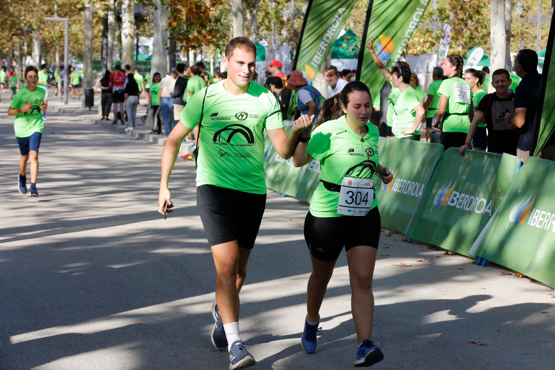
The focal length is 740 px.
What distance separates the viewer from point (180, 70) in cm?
1866

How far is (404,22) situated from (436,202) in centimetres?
545

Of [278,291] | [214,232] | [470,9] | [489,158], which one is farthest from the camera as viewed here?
[470,9]

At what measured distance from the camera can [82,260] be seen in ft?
23.9

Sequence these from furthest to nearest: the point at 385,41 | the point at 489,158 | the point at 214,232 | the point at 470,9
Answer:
the point at 470,9 → the point at 385,41 → the point at 489,158 → the point at 214,232

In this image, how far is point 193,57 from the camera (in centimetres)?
4925

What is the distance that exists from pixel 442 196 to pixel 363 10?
48.6 m

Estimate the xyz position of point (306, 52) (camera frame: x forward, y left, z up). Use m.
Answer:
(14.48, -0.56, 2.60)

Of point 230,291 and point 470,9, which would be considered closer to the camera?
point 230,291

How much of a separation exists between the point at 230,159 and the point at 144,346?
1391 millimetres

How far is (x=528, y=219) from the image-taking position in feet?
22.5

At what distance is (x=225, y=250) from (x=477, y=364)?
173cm

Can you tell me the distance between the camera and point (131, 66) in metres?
29.1

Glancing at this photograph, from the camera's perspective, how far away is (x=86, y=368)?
444cm

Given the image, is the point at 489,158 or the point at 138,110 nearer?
the point at 489,158

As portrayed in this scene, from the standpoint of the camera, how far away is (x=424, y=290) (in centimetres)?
644

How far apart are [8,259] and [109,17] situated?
111 ft

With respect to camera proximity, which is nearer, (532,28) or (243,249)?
(243,249)

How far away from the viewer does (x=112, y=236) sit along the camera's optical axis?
8.41 meters

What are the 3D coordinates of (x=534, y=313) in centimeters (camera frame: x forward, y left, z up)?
(578, -201, -100)

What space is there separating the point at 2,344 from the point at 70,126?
22242 millimetres

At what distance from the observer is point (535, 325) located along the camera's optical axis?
5.47m

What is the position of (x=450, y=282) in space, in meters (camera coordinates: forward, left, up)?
(6.75, -1.58, -0.89)
